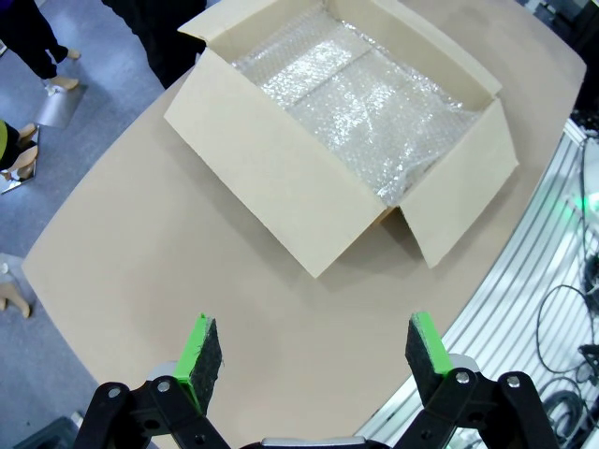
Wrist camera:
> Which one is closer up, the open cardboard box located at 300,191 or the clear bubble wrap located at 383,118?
the open cardboard box
